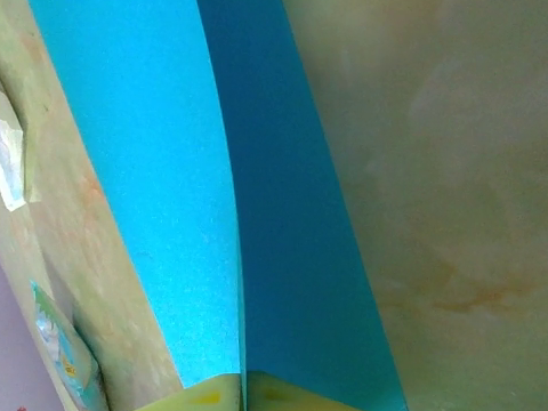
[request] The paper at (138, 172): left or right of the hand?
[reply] left
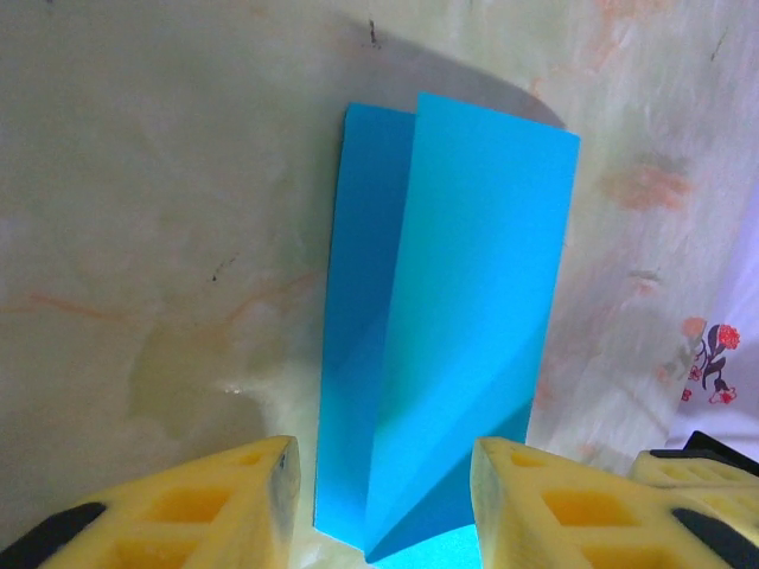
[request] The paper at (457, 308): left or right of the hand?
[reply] right
